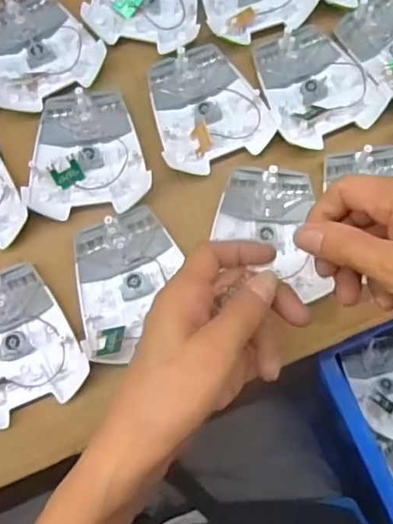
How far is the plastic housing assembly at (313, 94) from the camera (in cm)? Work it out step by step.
Opposite edges: (271, 39), (322, 150)
Real size ≈ 10.7 cm
Size in pixels = √((322 − 271)² + (150 − 39)²) = 122 px
Focal length ≈ 520 px
Depth = focal length × real size ÷ size in pixels = 520 × 10.7 ÷ 122 = 45.6 cm
